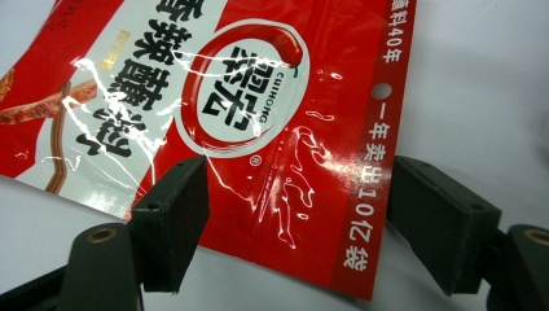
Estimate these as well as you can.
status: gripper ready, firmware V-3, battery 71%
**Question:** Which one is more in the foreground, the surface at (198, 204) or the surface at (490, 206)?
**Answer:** the surface at (490, 206)

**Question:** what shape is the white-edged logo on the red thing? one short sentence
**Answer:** the logo is an oval.

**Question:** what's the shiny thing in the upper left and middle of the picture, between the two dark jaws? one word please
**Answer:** packet

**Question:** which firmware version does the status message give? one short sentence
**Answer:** the firmware version is V-3.

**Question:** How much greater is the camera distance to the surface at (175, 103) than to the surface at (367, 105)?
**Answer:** 2.3cm

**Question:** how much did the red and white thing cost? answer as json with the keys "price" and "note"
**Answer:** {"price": null, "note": "can't tell the price from the photo"}

